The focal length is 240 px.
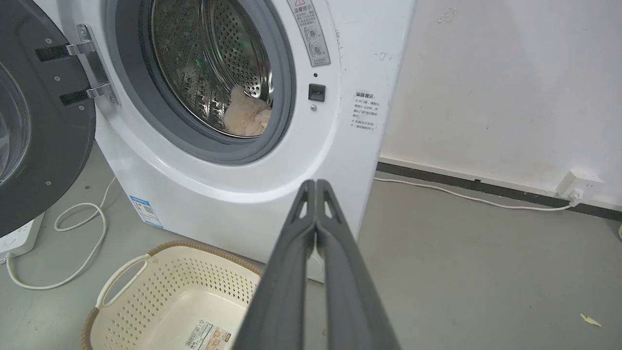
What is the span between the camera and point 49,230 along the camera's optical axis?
2.296 ft

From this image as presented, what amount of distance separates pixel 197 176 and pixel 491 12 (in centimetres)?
83.7

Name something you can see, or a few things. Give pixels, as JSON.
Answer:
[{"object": "power strip", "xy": [19, 235]}]

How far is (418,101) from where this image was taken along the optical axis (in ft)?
2.556

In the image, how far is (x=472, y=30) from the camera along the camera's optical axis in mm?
631

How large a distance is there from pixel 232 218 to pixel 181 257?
14.5cm

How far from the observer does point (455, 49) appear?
2.190 feet

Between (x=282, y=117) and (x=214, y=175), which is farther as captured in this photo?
(x=214, y=175)

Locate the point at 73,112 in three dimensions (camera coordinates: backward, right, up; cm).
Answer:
(-40.1, -41.5, 10.5)

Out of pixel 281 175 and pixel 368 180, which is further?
pixel 281 175

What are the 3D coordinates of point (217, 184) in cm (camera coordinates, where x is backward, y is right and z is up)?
(-50.3, -19.4, -2.6)

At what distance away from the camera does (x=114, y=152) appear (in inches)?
20.73

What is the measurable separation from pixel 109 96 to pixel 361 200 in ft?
1.675

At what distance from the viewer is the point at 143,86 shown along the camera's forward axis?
0.442 m

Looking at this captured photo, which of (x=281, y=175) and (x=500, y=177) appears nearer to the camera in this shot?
(x=281, y=175)

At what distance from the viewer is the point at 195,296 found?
0.562 m

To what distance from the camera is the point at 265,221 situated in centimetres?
49.4

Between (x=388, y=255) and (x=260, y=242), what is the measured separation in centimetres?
36.3
